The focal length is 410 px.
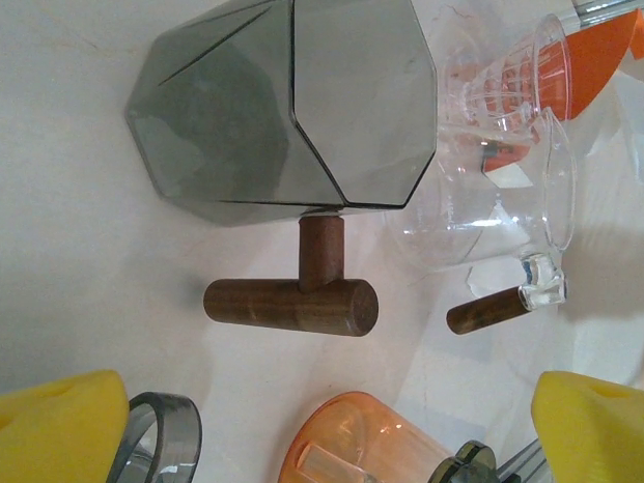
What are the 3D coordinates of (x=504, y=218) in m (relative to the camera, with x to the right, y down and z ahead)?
(0.116, -0.015, 0.258)

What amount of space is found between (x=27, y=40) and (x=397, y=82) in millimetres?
131

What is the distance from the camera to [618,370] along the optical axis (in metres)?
0.654

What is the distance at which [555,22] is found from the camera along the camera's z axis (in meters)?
0.320

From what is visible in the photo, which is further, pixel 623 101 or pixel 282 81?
pixel 623 101

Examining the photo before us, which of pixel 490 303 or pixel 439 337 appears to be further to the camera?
pixel 439 337

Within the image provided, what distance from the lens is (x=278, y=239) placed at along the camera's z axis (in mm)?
229

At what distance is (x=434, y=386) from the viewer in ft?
1.217

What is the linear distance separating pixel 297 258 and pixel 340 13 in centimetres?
14.5

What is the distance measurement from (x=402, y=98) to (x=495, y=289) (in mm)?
381

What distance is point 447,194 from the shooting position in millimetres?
301

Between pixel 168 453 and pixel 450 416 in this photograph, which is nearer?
pixel 168 453

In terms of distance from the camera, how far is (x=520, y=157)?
0.259m

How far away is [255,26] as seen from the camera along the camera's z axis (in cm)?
11.5

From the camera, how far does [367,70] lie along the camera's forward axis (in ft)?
0.428

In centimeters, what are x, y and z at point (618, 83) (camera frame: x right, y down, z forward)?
(26.5, -14.1, 35.9)

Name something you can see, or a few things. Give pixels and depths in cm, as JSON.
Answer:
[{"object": "orange vessel", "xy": [354, 448], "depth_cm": 28.3}]

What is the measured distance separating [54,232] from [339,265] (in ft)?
0.349
